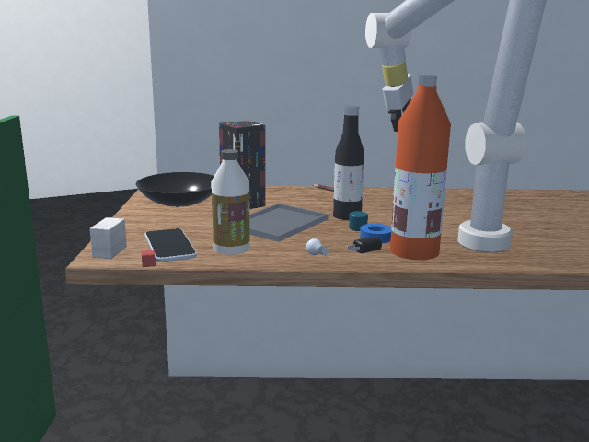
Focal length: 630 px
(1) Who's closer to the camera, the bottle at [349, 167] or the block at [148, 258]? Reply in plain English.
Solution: Weighing the bottle at [349, 167] against the block at [148, 258] for camera distance, the nearer is the block.
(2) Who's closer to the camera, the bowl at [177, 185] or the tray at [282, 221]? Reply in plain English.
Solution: Weighing the bowl at [177, 185] against the tray at [282, 221] for camera distance, the nearer is the tray.
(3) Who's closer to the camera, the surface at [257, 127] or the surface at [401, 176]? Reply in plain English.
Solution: Weighing the surface at [257, 127] against the surface at [401, 176] for camera distance, the nearer is the surface at [401, 176].
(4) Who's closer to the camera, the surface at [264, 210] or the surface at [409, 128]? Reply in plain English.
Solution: Weighing the surface at [264, 210] against the surface at [409, 128] for camera distance, the nearer is the surface at [409, 128].
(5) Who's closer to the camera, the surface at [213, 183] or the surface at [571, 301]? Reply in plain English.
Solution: Weighing the surface at [213, 183] against the surface at [571, 301] for camera distance, the nearer is the surface at [213, 183].
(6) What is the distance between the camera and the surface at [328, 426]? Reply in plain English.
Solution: From the viewpoint of this photo, the surface at [328, 426] is 5.7 ft away.
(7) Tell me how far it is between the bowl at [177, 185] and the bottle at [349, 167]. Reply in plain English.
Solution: The distance separating the bowl at [177, 185] and the bottle at [349, 167] is roughly 1.4 ft.
